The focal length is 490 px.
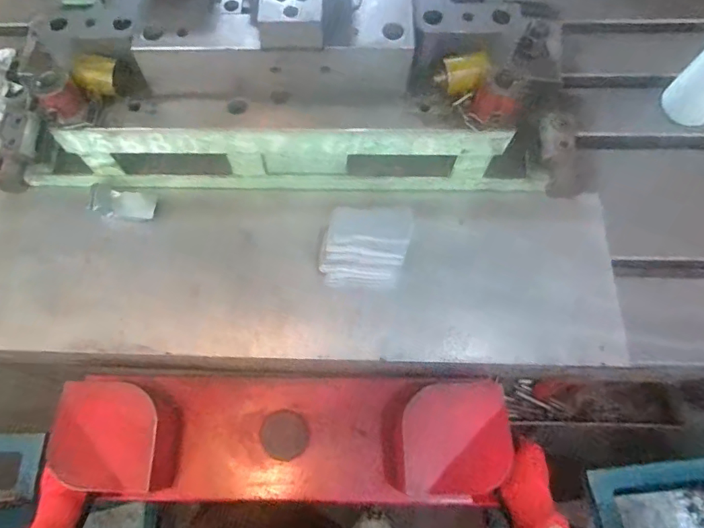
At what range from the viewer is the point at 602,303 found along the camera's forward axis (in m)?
0.589

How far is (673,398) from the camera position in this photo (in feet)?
2.552

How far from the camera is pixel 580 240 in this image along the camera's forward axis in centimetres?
61.4

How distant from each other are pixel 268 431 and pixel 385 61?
461 mm

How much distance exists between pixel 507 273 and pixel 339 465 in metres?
0.317

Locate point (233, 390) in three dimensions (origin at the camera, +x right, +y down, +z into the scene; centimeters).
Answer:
(-15.7, 16.7, 63.5)

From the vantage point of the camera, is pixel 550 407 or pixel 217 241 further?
pixel 550 407

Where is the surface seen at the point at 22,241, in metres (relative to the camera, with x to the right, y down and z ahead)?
(-0.412, -0.028, 0.580)

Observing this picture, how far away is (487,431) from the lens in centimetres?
56.2

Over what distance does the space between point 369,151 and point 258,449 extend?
15.42 inches

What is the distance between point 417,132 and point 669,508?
127.7 centimetres

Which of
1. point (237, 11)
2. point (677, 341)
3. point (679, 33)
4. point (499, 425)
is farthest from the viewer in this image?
point (679, 33)

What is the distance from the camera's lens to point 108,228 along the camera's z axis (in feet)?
1.939

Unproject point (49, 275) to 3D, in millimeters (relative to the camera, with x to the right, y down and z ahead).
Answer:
(-373, 15, 576)

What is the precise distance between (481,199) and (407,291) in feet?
0.501

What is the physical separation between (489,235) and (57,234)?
535mm

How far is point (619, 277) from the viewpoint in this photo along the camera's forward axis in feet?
2.228

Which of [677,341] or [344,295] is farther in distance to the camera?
[677,341]

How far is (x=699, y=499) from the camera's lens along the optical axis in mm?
1298

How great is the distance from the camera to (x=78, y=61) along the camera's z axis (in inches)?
19.66

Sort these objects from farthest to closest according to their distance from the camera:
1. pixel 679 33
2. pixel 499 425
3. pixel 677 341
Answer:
1. pixel 679 33
2. pixel 677 341
3. pixel 499 425

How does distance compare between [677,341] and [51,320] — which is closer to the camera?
[51,320]

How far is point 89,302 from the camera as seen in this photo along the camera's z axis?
0.581 meters
